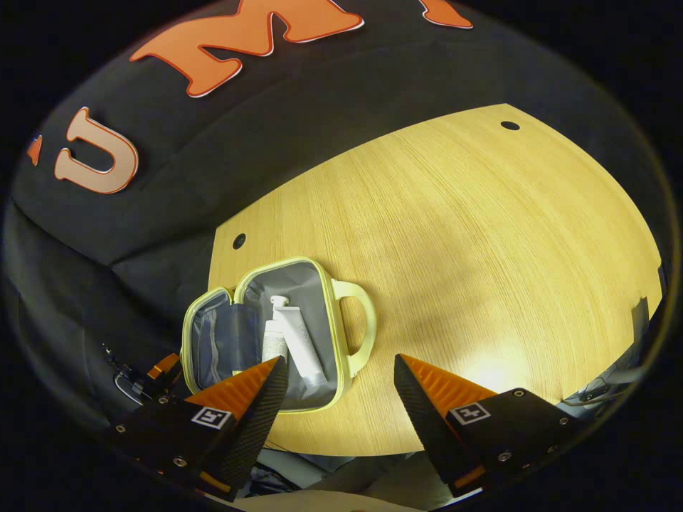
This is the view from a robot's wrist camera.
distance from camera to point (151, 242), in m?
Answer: Approx. 0.528 metres.
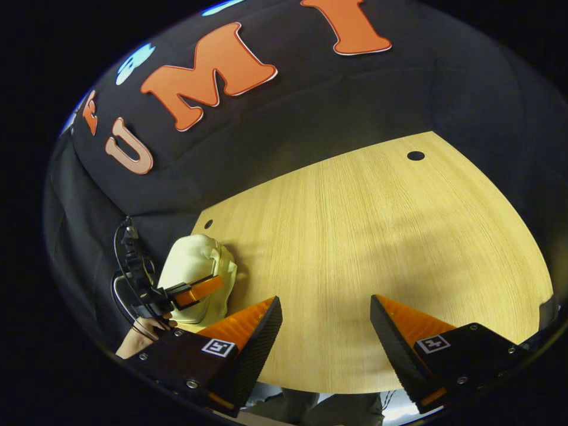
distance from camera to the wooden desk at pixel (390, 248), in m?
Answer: Approx. 0.329 metres.
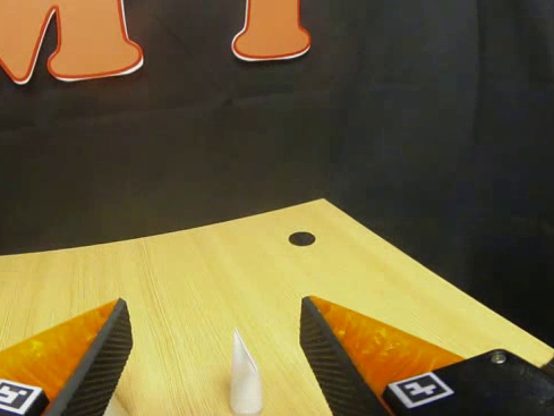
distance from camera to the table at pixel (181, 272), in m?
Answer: Approx. 0.620 metres.
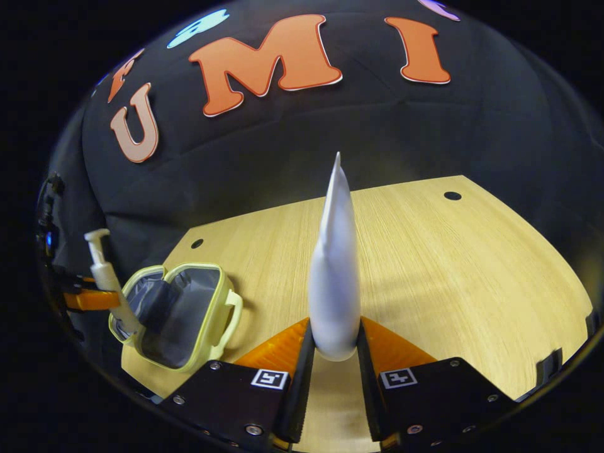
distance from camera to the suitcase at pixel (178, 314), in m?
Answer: Approx. 0.355 metres.
